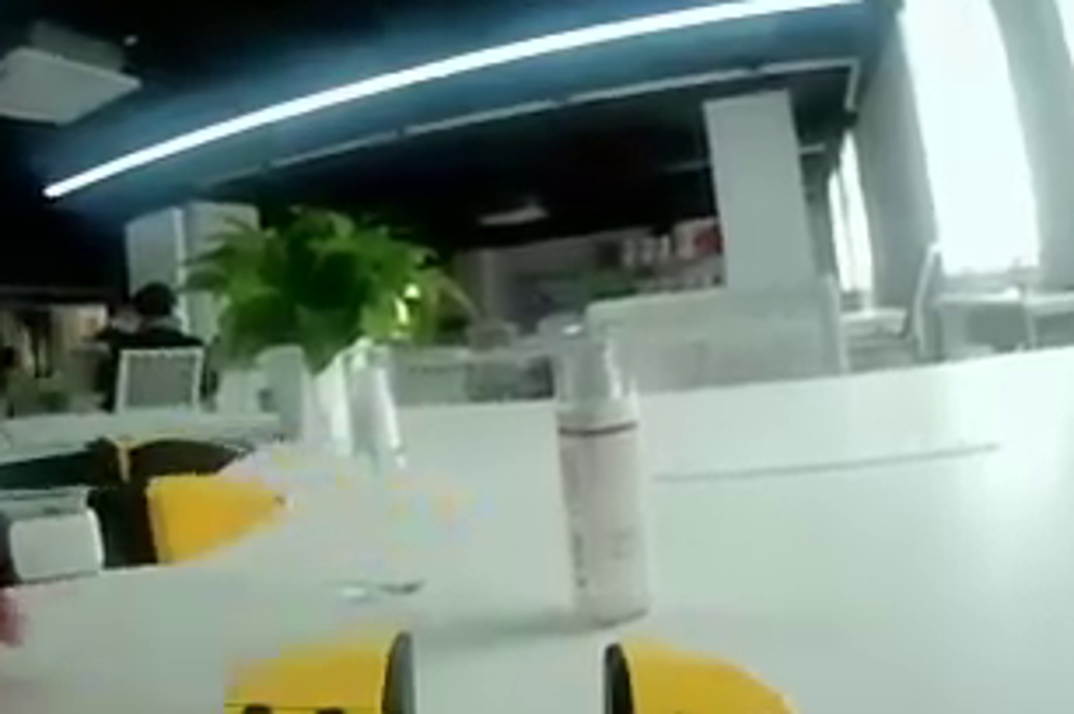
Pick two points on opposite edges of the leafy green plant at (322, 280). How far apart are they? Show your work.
Real size ≈ 18.7 cm
Edge pixels: (304, 212), (342, 351)
Size in pixels = √((342 − 304)² + (351 − 212)²) = 144 px
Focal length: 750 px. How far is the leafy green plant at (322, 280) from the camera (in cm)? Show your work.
Depth = focal length × real size / size in pixels = 750 × 18.7 / 144 = 97.4 cm
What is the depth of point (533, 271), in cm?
489.2
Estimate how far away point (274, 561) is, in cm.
40.2
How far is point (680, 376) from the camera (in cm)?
125.3
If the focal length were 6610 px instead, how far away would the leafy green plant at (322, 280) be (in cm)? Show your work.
Depth = focal length × real size / size in pixels = 6610 × 18.7 / 144 = 858.4 cm
